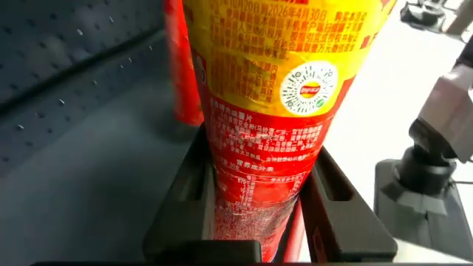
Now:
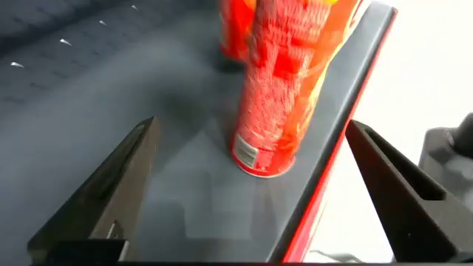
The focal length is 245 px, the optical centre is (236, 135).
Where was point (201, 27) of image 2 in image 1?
[151, 91]
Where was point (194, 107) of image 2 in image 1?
[142, 191]
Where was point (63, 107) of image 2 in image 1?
out of view
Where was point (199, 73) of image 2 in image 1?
[149, 147]
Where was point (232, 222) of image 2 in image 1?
out of view
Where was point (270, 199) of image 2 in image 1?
out of view
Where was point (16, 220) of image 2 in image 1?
out of view
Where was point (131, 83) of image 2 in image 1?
[72, 169]
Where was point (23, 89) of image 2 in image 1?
out of view
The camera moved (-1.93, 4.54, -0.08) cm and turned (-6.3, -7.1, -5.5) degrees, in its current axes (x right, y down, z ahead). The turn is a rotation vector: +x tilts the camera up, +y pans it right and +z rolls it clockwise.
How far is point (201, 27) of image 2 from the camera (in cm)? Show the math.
Match in image 1: (151, 91)
Lens distortion: small
Without the rotation = (151, 91) rotated by (6.3, 7.1, 5.5) degrees = (188, 58)
Disparity in y = 58 - 27 = 31 px
Pixels from centre = 58 - 135 = -77 px
Depth = (focal length · move down - pixels from centre · move ahead) / disparity = (245 · 4.54 - (-77) · (-0.08)) / 31 = (1112.3 - 6.16) / 31 = 1106.14 / 31 = 35.7 cm
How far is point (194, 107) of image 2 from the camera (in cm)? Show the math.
Match in image 1: (142, 191)
Lens distortion: small
Without the rotation = (142, 191) rotated by (6.3, 7.1, 5.5) degrees = (173, 154)
Disparity in y = 154 - 107 = 47 px
Pixels from centre = 154 - 135 = 19 px
Depth = (focal length · move down - pixels from centre · move ahead) / disparity = (245 · 4.54 - 19 · (-0.08)) / 47 = (1112.3 - (-1.52)) / 47 = 1113.82 / 47 = 23.7 cm
